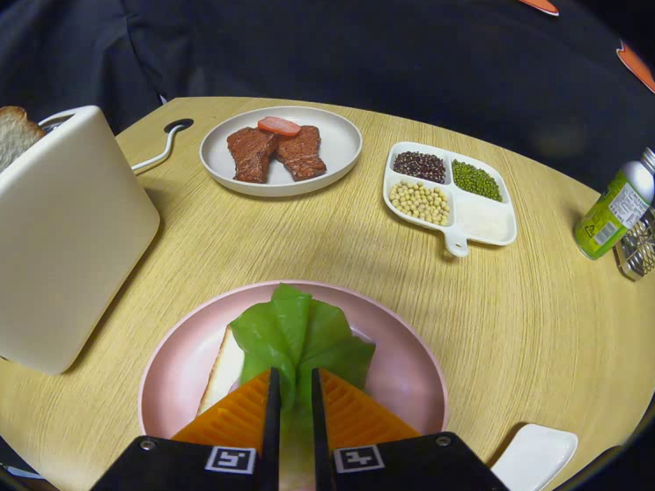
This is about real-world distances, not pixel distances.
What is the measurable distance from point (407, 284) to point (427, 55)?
476mm

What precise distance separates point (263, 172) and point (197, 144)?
0.166m

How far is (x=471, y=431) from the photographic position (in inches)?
6.23

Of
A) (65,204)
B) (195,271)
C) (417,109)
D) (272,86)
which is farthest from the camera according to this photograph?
(272,86)

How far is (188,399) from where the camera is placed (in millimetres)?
157

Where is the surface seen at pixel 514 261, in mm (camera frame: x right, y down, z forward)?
(198, 17, 259)

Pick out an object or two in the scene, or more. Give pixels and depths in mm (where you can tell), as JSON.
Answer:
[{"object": "white plate", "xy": [341, 142], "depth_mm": 356}, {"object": "white toaster", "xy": [50, 235], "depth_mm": 124}, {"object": "pink plate", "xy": [402, 367], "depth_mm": 181}, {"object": "leafy greens", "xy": [301, 336], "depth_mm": 147}, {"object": "white tray", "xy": [534, 459]}, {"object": "green bottle", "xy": [614, 208]}]

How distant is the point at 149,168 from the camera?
34.3cm

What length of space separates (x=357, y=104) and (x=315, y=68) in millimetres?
130

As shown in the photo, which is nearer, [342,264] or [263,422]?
[263,422]

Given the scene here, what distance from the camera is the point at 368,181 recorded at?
0.325 m

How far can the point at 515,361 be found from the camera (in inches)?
7.66

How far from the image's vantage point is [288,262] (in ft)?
0.831

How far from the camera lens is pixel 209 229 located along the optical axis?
0.274 m

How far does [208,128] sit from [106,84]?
51.0 centimetres

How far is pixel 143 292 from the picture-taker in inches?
8.77

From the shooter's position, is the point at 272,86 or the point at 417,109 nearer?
the point at 417,109

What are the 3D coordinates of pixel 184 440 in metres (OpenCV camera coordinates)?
(-0.045, 0.075, 0.066)
